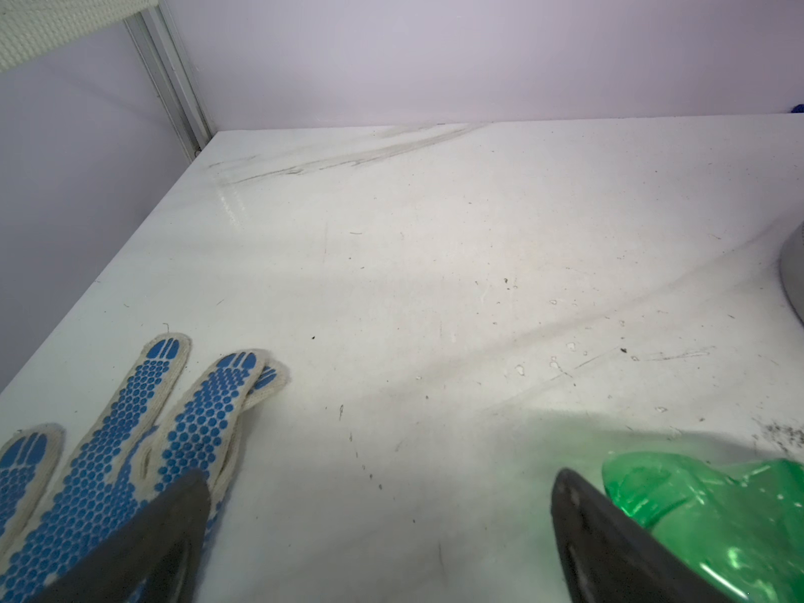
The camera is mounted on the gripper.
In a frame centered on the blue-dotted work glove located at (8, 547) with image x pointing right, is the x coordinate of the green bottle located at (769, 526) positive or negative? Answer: positive
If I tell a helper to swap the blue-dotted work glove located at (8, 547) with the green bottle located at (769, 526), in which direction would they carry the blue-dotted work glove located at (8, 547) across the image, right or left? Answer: right
